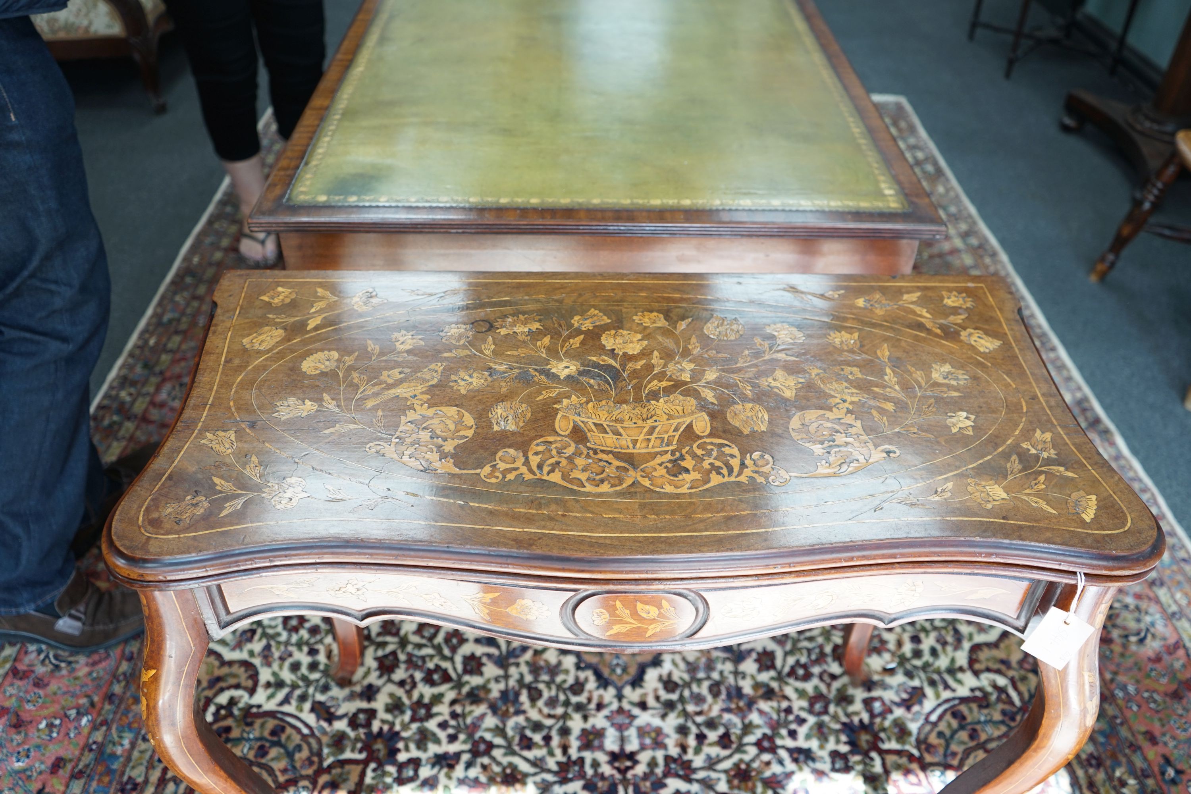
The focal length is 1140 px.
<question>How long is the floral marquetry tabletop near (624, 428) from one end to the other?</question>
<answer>approx. 84.4 centimeters</answer>
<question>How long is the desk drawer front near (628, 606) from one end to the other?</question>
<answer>approx. 72.4 centimeters</answer>
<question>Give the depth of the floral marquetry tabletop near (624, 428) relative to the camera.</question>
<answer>approx. 105.9 centimeters</answer>
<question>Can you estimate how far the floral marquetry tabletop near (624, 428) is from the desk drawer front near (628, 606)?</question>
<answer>approx. 16.3 centimeters</answer>
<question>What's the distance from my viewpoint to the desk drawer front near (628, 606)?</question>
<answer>approx. 100.6 centimeters</answer>
